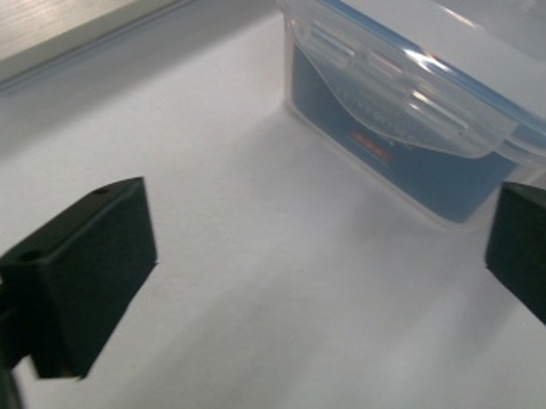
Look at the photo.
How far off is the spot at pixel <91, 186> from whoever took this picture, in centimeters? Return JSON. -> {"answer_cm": 16.4}
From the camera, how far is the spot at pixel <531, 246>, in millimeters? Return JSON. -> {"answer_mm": 78}
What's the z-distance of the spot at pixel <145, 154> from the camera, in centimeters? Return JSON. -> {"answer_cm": 17.2}
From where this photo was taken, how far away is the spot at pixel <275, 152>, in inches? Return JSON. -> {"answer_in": 6.8}
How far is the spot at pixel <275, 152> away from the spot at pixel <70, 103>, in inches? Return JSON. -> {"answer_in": 4.1}
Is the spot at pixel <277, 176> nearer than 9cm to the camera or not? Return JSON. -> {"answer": false}
